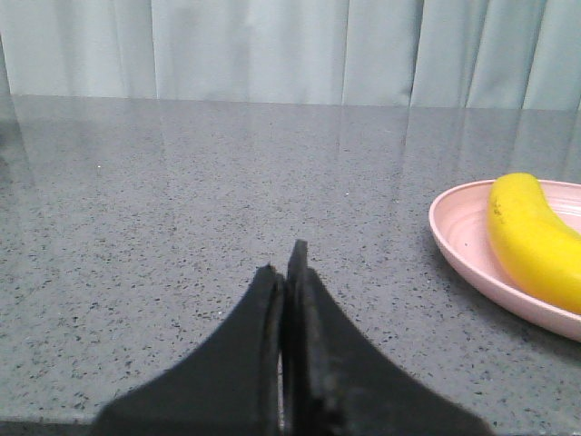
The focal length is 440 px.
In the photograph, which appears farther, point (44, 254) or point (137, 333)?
point (44, 254)

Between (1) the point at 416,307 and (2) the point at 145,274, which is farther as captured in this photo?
(2) the point at 145,274

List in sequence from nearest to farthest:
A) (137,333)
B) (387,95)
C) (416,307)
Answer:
(137,333) < (416,307) < (387,95)

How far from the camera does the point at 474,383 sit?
7.90 inches

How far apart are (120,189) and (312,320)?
1.166 ft

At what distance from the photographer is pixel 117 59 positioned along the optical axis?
2.501ft

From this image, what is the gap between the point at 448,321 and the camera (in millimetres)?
240

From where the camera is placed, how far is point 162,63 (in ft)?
2.484

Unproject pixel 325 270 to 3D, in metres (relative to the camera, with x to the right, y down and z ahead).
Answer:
(0.022, 0.046, 0.284)

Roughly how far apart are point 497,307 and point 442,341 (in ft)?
0.162

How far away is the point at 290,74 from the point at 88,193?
1.486ft

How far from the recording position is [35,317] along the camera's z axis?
9.41 inches

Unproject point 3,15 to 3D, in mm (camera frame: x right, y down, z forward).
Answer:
(-484, -305, 751)

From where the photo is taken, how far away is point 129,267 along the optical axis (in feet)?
0.936

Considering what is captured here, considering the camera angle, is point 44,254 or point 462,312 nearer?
point 462,312

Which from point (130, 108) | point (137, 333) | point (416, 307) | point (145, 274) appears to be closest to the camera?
point (137, 333)

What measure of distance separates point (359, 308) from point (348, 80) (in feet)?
1.872

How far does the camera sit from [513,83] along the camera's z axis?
758mm

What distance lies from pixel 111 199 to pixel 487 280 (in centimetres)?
30.0

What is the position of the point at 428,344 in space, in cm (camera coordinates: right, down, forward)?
(6.8, 7.3, 22.3)

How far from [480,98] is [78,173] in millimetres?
639

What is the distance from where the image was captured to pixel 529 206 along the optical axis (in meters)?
0.279

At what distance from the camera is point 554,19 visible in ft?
2.329
